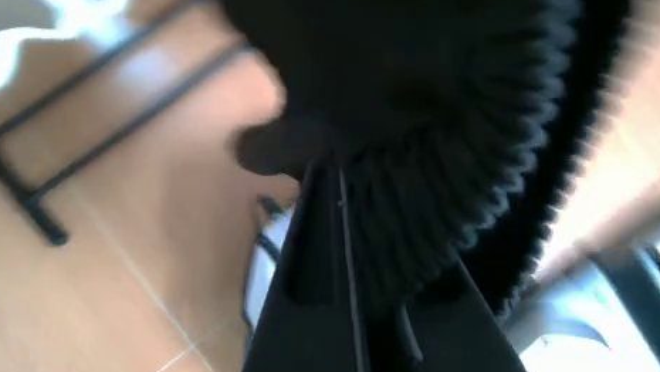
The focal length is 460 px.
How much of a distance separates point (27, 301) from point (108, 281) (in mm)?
179

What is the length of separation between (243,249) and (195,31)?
0.536m

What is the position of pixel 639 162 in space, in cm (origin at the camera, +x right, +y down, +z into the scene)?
(84.9, -6.4, 128.1)

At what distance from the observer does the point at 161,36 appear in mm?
1095

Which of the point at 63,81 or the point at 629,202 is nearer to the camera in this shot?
the point at 63,81

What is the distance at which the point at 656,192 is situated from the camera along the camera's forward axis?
128.8 centimetres

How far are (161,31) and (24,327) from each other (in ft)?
2.447

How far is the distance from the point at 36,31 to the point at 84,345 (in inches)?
28.24

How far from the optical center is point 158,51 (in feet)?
3.585

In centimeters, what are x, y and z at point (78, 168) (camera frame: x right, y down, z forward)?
(-58.1, -4.1, 105.9)

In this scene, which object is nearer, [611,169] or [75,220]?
[75,220]

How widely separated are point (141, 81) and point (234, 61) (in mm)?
225

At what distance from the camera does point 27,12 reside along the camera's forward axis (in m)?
0.932

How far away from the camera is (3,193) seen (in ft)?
3.374

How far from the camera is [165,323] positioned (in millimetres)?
1072

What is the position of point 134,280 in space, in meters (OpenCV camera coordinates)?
(-0.456, 0.220, 1.070)

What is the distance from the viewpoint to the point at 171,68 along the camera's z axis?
1.097 meters

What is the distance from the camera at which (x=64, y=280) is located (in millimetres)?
1044

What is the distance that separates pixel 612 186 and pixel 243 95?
100.9cm

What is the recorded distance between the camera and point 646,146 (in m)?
1.286

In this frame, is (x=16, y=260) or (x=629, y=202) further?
(x=629, y=202)
